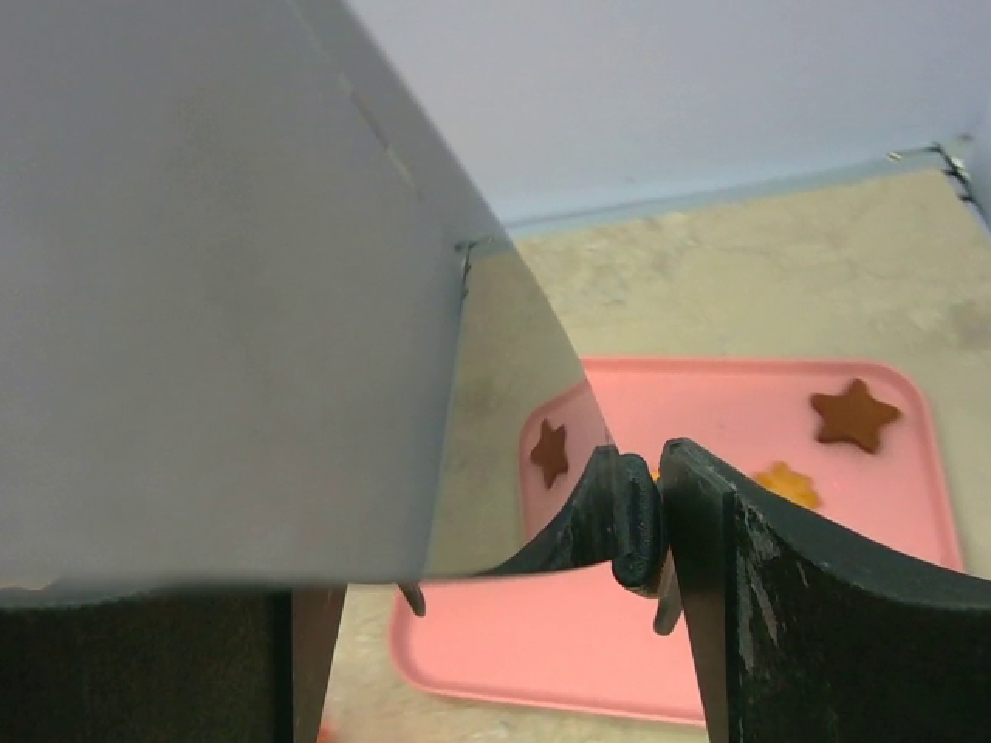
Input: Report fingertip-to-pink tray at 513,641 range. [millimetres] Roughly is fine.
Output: About 259 mm straight-line.
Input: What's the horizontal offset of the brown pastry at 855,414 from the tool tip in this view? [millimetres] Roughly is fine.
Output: Roughly 205 mm right.
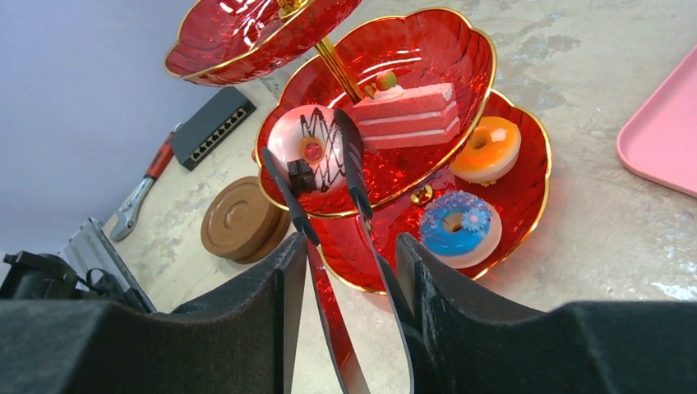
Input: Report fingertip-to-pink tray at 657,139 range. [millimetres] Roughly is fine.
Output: About 299 mm straight-line.
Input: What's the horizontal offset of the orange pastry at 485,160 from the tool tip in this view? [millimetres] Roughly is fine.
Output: Roughly 104 mm right.
